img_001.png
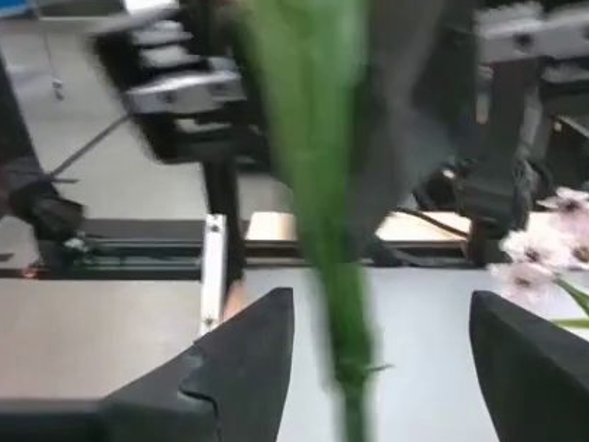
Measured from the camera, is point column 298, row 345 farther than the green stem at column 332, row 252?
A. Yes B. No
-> A
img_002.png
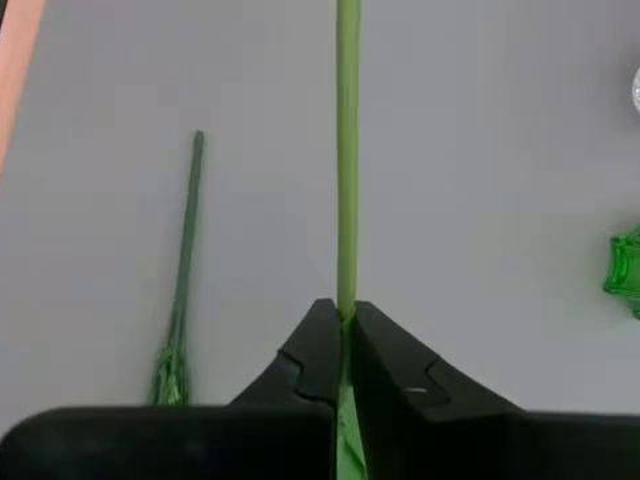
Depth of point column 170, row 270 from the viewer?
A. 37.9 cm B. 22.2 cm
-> B
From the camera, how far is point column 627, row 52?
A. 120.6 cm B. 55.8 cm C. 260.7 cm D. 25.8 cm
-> D
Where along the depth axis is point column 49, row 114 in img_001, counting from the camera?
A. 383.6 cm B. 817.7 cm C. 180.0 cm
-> A
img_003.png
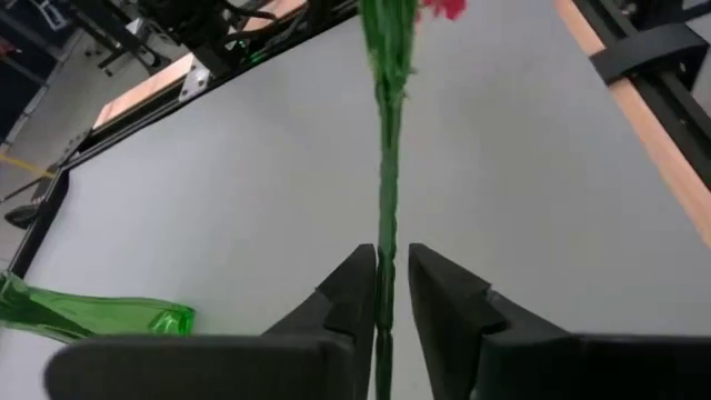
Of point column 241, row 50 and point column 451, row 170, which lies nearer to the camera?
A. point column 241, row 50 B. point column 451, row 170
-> B
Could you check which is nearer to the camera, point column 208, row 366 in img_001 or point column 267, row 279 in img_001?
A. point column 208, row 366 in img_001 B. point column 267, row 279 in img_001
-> A
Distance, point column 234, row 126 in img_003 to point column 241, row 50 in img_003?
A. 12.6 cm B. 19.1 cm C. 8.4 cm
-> A
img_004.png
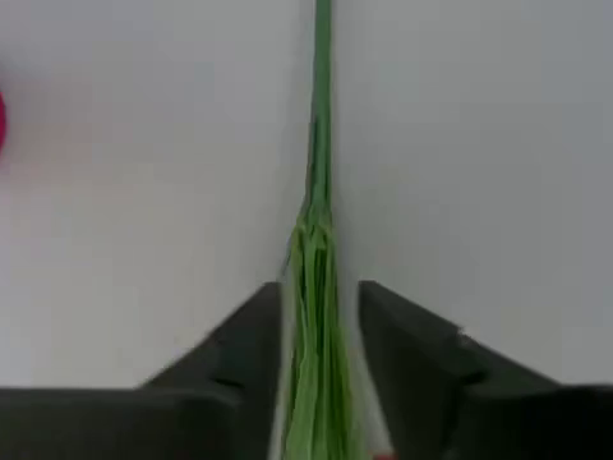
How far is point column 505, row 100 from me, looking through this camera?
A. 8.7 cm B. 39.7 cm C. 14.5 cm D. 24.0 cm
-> C
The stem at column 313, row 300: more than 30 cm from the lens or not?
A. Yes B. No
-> B
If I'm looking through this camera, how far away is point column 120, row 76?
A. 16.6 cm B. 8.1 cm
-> A
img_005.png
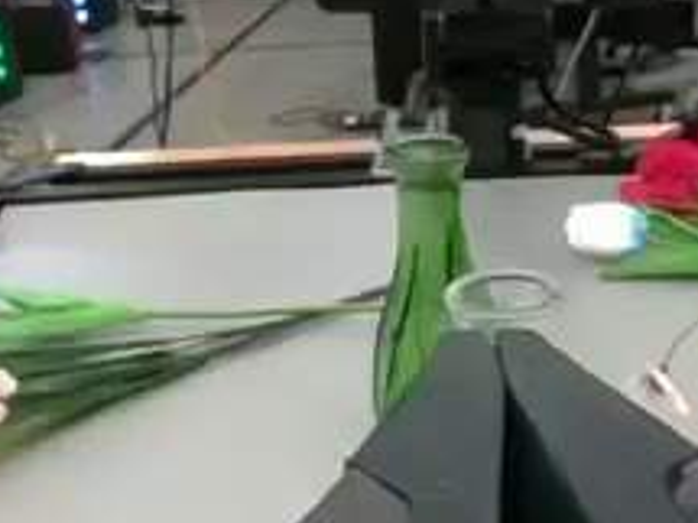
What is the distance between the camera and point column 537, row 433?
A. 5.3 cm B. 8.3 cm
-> B
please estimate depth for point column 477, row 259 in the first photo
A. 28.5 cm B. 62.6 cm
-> B
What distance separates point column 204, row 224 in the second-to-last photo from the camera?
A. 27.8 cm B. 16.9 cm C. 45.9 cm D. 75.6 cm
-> B
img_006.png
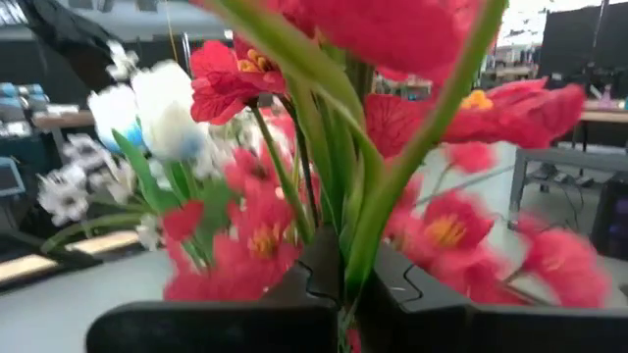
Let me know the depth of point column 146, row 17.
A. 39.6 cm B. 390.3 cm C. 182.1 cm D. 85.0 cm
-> B
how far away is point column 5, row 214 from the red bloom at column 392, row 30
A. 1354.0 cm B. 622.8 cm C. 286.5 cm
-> C
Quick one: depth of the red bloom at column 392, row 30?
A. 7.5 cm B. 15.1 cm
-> A
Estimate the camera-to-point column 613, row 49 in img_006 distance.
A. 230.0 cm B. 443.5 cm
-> A
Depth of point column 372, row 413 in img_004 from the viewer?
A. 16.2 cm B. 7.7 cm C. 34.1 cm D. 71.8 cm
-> A
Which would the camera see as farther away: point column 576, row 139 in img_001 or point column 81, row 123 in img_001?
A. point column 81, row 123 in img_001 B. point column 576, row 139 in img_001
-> A
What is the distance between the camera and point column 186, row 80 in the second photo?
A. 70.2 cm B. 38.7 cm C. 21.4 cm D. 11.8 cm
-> C
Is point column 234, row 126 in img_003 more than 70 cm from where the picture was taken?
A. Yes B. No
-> B
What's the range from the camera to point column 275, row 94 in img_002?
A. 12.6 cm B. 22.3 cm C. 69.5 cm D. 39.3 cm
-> B
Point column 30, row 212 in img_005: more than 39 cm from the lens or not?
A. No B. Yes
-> B
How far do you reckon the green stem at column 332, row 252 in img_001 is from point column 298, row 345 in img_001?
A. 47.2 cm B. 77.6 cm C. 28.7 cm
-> A
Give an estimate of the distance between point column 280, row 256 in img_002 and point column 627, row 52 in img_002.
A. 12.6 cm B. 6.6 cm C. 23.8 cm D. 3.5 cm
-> C
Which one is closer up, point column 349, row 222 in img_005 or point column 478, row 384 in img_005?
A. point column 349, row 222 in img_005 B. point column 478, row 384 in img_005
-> B
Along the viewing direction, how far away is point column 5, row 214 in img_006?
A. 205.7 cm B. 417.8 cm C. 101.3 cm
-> A
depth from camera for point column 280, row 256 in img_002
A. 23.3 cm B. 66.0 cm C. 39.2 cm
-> A
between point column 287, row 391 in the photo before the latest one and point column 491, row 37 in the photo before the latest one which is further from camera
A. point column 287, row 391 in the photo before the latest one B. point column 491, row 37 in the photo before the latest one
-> B
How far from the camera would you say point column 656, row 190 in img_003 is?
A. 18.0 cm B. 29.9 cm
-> A
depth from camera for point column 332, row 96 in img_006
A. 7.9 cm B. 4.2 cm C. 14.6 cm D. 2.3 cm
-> A
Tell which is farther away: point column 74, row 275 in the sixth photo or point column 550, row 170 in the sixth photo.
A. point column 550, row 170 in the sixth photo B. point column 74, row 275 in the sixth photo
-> A
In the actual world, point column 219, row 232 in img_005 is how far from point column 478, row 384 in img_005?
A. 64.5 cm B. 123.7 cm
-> A
